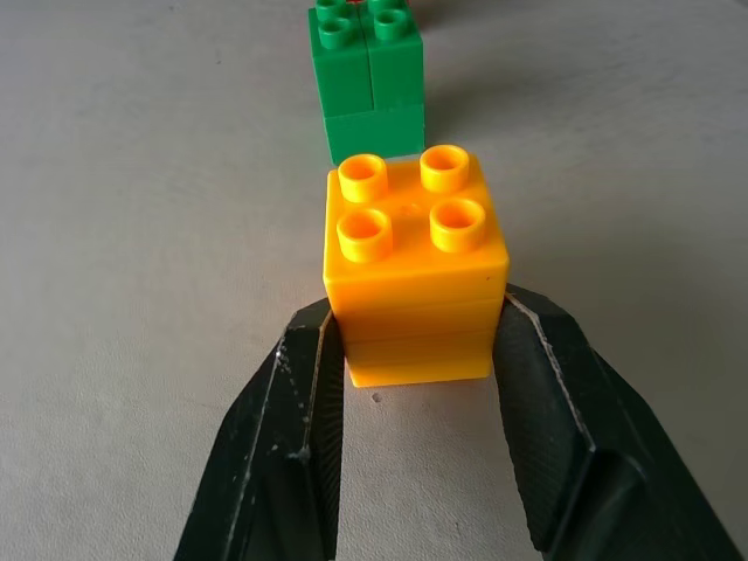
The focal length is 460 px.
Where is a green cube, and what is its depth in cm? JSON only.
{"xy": [336, 34], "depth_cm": 12.8}
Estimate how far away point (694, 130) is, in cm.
14.9
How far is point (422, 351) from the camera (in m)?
0.10
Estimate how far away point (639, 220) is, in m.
0.13
